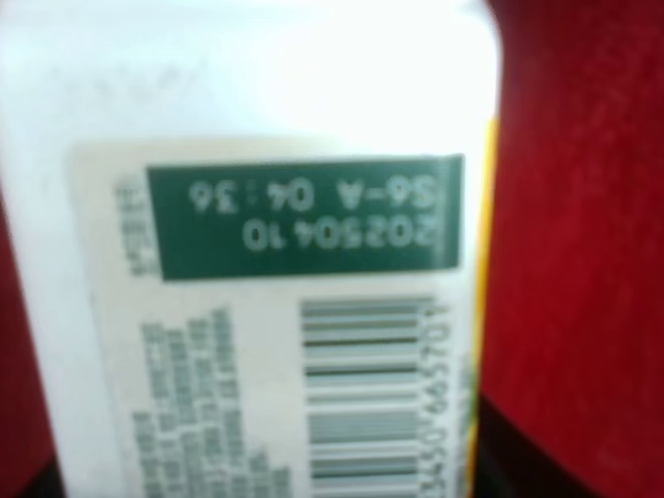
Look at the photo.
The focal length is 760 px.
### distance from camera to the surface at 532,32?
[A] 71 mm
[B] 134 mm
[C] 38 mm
[B] 134 mm

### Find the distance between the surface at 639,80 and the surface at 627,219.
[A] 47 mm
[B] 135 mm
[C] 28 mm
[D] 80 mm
[C] 28 mm

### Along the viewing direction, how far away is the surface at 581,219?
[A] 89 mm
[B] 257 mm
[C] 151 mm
[C] 151 mm

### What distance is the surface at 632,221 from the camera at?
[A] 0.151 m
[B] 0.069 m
[A] 0.151 m

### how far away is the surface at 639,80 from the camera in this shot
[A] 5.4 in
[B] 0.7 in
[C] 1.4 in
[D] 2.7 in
[A] 5.4 in

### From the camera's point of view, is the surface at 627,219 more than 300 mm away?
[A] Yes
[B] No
[B] No

